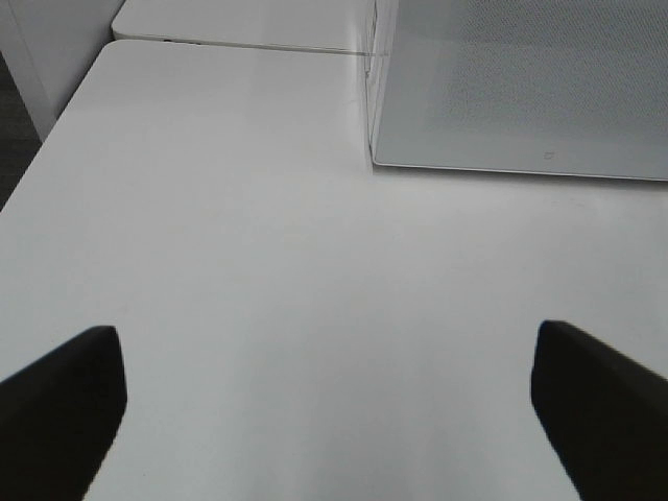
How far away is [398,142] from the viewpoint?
0.48 meters

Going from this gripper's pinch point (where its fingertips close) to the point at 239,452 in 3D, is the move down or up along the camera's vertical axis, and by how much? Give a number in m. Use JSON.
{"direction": "down", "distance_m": 0.114}

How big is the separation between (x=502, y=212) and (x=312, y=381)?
0.24 metres

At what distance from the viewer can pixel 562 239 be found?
46.7 centimetres

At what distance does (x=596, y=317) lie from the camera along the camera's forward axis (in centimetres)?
41.3

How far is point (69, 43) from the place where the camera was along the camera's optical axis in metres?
0.59

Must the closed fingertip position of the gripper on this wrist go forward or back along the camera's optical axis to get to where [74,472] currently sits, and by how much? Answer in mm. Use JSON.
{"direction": "back", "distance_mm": 22}

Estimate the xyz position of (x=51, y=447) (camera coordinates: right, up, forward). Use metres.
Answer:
(-0.049, -0.039, 0.091)

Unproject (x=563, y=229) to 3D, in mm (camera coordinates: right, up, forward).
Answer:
(211, -1, 474)

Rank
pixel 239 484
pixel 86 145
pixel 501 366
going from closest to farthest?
pixel 239 484 < pixel 501 366 < pixel 86 145

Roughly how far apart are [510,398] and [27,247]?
40.6cm

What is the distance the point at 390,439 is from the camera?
0.34m

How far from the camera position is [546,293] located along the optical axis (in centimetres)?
42.7

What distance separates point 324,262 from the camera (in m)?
0.44

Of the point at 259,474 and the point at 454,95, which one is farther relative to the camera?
the point at 454,95

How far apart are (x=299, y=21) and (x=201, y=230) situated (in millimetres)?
396

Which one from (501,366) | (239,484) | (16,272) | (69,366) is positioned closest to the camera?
(69,366)

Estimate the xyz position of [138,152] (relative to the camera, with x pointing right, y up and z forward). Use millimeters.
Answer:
(-197, 76, 528)

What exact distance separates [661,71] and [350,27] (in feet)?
1.34

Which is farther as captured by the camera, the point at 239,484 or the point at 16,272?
the point at 16,272

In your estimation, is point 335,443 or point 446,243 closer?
point 335,443

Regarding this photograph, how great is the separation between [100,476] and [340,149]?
35.7 centimetres

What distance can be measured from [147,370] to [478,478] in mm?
236

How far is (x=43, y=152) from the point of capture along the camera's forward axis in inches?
20.56

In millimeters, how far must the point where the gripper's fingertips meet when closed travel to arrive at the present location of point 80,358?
53

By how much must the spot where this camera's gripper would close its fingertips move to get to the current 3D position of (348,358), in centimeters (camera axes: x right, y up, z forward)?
(1.2, -6.5, 26.2)

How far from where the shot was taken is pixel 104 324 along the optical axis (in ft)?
1.29
